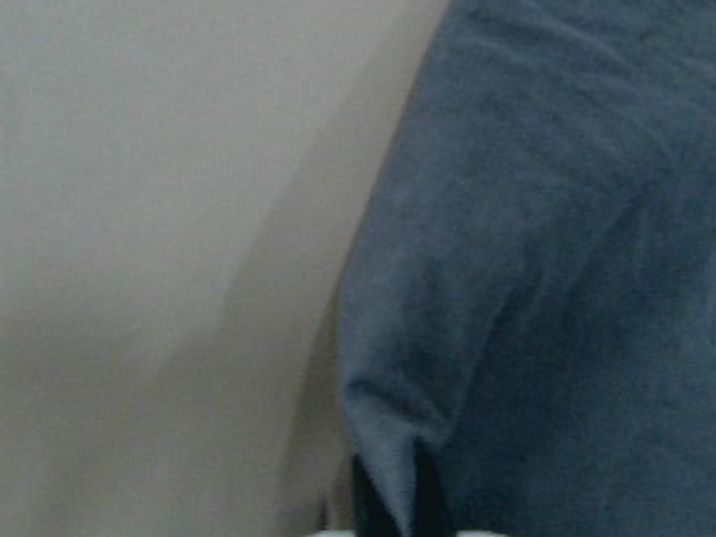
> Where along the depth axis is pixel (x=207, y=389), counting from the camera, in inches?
5.7 in
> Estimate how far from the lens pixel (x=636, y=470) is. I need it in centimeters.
20.1 cm
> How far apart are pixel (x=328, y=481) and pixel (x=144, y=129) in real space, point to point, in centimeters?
8.1 cm
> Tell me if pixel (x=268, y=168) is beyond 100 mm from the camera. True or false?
true
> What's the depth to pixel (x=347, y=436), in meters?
0.161 m
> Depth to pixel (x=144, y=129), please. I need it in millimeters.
136 mm
